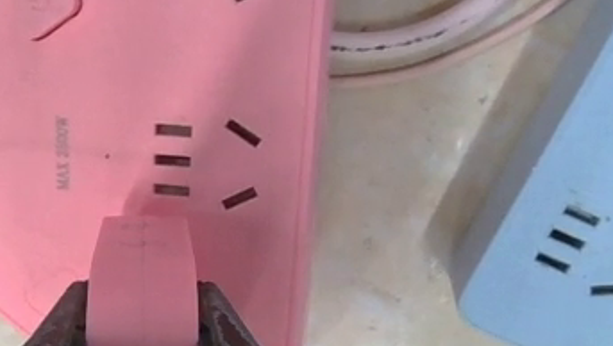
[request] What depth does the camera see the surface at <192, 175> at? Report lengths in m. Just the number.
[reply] 0.155
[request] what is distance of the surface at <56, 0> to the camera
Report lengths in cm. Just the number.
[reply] 14.9
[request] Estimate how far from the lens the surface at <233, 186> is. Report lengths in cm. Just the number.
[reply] 15.5
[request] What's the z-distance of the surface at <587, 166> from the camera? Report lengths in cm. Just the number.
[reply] 18.6
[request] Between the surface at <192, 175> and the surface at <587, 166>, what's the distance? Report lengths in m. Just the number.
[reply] 0.090
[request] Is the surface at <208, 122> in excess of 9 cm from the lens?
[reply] yes
